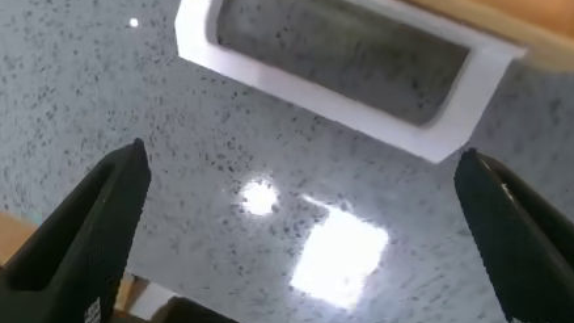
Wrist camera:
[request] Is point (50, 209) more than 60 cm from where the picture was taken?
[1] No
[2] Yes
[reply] [1]
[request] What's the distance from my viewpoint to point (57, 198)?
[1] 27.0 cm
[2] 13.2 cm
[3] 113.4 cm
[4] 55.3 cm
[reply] [1]
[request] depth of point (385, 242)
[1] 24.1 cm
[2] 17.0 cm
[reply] [1]
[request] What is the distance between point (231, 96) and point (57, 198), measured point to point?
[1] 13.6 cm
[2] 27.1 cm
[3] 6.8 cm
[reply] [1]
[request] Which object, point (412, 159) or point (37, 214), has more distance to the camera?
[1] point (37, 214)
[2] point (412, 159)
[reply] [1]
